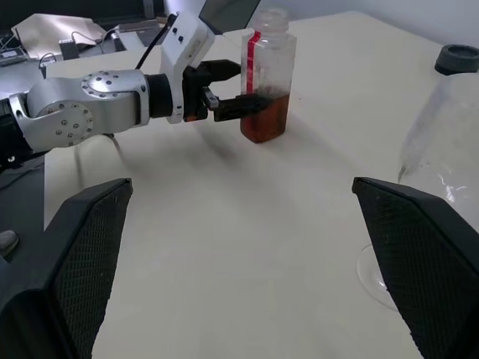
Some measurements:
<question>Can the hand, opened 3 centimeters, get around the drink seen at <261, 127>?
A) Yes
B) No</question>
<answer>B</answer>
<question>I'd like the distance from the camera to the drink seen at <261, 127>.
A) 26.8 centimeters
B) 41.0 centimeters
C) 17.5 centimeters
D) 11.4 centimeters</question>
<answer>B</answer>
